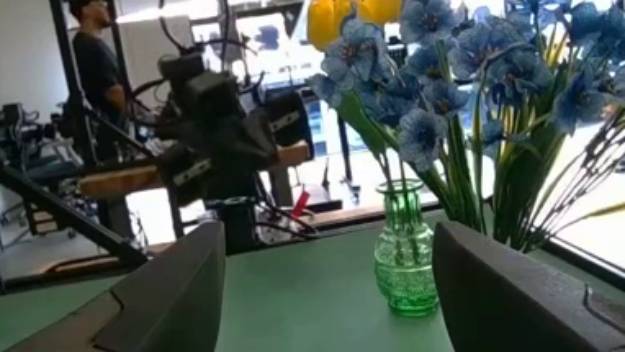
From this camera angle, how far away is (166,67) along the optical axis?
24.33 inches

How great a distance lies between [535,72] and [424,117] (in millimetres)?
75

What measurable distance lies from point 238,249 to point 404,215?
0.32 metres

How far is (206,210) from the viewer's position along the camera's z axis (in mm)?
775

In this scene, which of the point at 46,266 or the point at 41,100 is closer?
the point at 46,266

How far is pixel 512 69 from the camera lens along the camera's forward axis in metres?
0.30

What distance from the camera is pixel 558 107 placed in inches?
11.86

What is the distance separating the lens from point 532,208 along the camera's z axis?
1.160 feet

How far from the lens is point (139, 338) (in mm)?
62

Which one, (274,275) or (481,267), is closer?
(481,267)

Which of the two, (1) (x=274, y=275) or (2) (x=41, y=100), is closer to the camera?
(1) (x=274, y=275)

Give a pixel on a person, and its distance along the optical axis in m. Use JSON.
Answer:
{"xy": [102, 58], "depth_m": 2.796}

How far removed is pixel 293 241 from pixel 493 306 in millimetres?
716

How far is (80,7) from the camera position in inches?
113.69

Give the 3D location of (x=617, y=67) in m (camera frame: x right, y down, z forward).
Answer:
(0.175, -0.062, 0.308)

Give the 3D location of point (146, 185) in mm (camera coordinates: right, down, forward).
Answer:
(-561, 32, 1778)

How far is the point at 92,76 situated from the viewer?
275.8cm

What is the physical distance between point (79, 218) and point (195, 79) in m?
0.29
